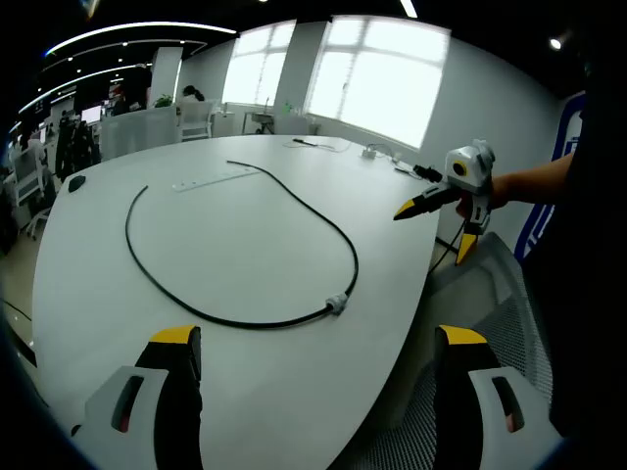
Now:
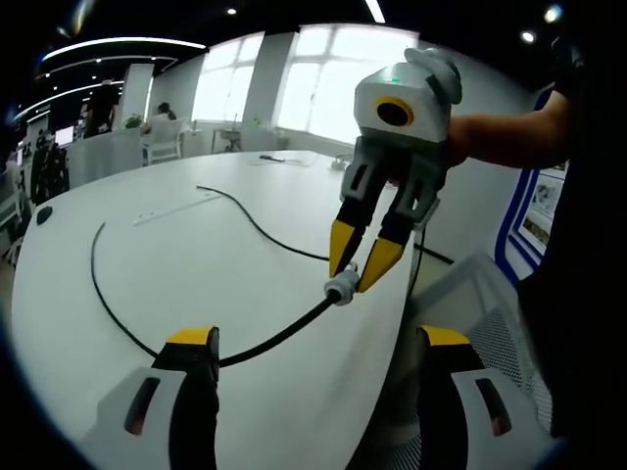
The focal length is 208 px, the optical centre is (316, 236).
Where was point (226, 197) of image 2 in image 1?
[265, 173]
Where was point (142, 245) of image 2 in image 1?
[183, 210]
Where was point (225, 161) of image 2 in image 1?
[259, 141]
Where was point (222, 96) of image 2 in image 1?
[254, 80]
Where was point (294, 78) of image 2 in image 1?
[326, 67]
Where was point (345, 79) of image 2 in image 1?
[378, 71]
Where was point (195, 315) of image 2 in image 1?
[237, 271]
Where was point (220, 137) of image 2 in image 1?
[252, 120]
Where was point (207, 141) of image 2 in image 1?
[238, 123]
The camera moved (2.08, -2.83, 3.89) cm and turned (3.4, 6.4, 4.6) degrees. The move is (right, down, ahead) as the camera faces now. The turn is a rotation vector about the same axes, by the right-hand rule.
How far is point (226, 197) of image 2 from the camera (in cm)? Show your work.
In image 1: (265, 173)
Lens distortion: too large to triangulate
Depth ≈ 59.3 cm
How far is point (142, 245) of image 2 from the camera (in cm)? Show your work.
In image 1: (183, 210)
Lens distortion: too large to triangulate
Depth ≈ 31.1 cm
